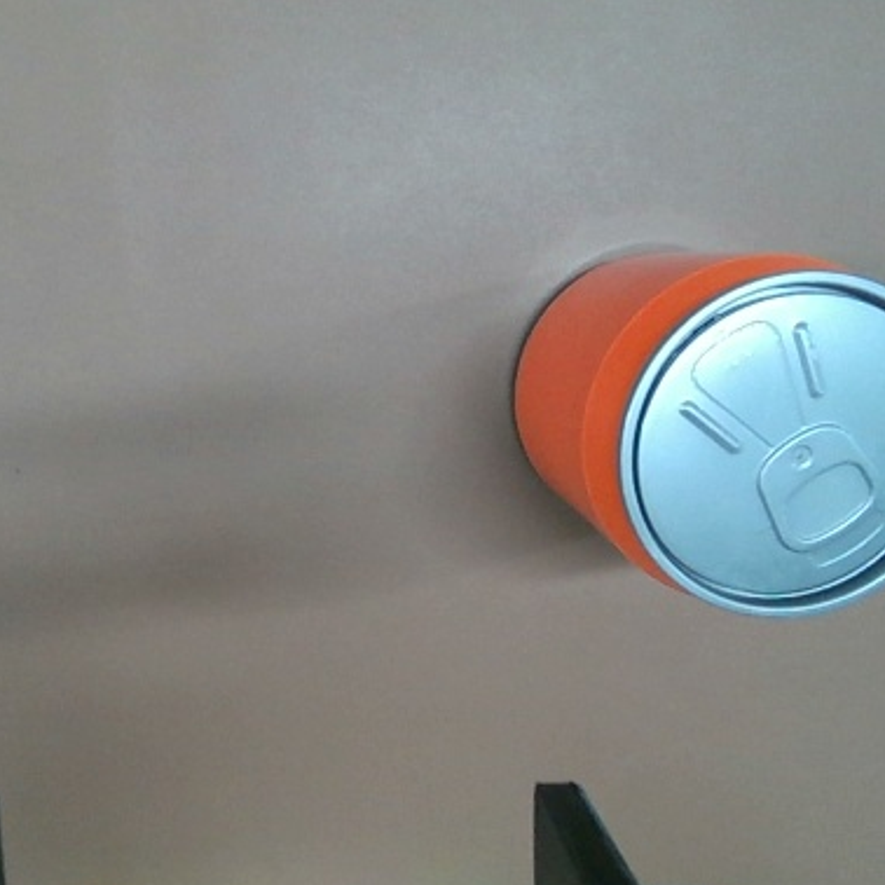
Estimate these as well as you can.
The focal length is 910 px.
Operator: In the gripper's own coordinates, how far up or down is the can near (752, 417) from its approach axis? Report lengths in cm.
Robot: up by 5.4 cm
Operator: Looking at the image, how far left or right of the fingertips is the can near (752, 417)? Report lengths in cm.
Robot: right by 20.9 cm
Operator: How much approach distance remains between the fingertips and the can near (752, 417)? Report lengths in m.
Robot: 0.260 m
